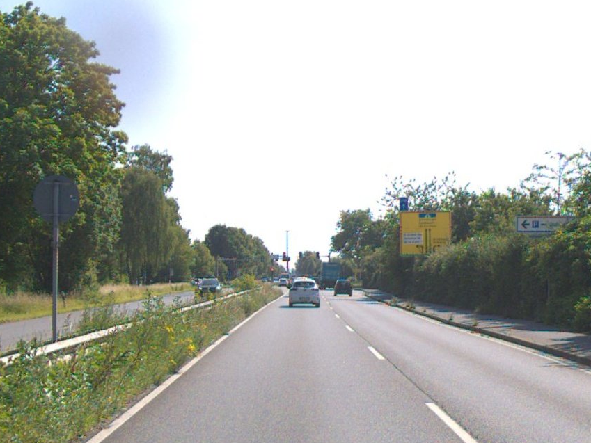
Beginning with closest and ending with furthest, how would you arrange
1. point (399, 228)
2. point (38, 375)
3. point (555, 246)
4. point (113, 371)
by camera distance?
point (38, 375) < point (113, 371) < point (555, 246) < point (399, 228)

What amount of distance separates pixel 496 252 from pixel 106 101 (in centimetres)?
2348

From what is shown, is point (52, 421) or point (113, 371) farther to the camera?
point (113, 371)

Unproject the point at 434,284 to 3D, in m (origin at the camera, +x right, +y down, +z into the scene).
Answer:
(8.55, 3.67, 68.79)

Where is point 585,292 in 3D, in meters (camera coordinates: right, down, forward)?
(8.55, 2.00, 32.94)

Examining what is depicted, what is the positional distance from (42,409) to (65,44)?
170ft

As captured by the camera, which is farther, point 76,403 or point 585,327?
point 585,327

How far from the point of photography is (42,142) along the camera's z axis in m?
54.3

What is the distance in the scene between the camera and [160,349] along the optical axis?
1809 cm

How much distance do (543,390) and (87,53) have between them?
161 ft

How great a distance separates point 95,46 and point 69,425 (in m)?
53.1

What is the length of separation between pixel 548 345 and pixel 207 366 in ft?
32.6

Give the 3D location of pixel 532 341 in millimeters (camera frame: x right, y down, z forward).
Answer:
(6020, 2899, 28218)

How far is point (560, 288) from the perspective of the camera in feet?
116

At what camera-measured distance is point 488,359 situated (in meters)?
23.1

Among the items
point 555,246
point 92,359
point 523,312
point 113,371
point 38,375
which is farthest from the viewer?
point 523,312

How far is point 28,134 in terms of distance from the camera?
54394mm

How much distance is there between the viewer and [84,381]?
12.3m

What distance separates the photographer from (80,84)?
5994 cm

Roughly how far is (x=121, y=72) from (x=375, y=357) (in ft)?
139

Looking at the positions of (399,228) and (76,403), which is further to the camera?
(399,228)

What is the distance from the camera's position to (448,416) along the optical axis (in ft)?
42.7

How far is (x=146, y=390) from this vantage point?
15.7m
